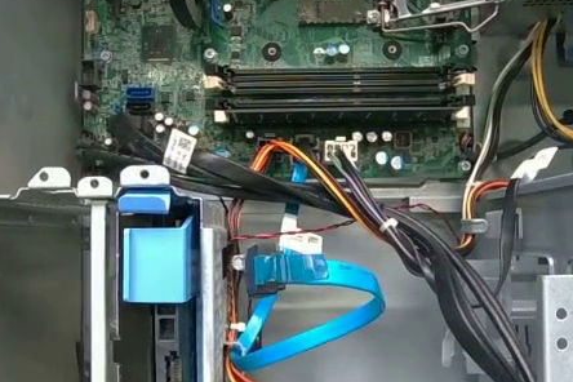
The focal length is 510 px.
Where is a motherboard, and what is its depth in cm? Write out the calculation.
Pixel: (236, 34)
Edges: (84, 45), (472, 45)
Size in pixels = 472 − 84 = 388 px
Real size ≈ 24.1 cm
Depth = focal length × real size / size in pixels = 510 × 24.1 / 388 = 31.7 cm
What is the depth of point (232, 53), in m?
0.317
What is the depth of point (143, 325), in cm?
18.2
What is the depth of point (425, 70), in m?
0.307
